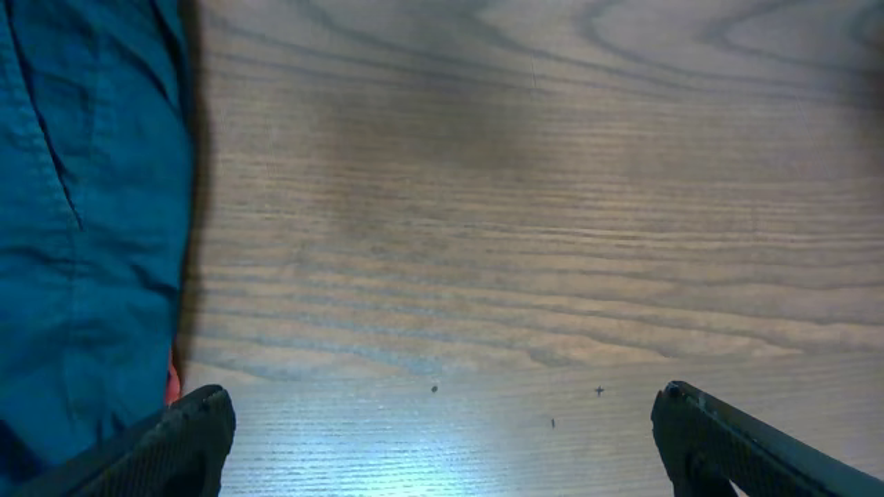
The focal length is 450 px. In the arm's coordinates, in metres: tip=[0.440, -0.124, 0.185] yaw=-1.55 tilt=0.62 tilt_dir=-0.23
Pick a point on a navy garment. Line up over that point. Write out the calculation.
Navy garment: at (97, 156)
Going straight down, the gripper lands at: (390, 346)
Gap right in the image ≈ -0.155 m
Gap up in the image ≈ 0.098 m
Image right, in the arm's axes = (cos(yaw), sin(yaw)) = (cos(-1.55), sin(-1.55)) = (0.021, -1.000)
Image up, in the arm's axes = (-sin(yaw), cos(yaw)) = (1.000, 0.021)
Move = gap right × image right + gap up × image up = -0.155 × (0.021, -1.000) + 0.098 × (1.000, 0.021) = (0.095, 0.157) m
New position = tip + move = (0.440, -0.124) + (0.095, 0.157) = (0.535, 0.033) m
Length of the move = √(0.095² + 0.157²) = 0.184 m
Already lined up (within 0.02 m)? 0.184 ≥ 0.02, so no
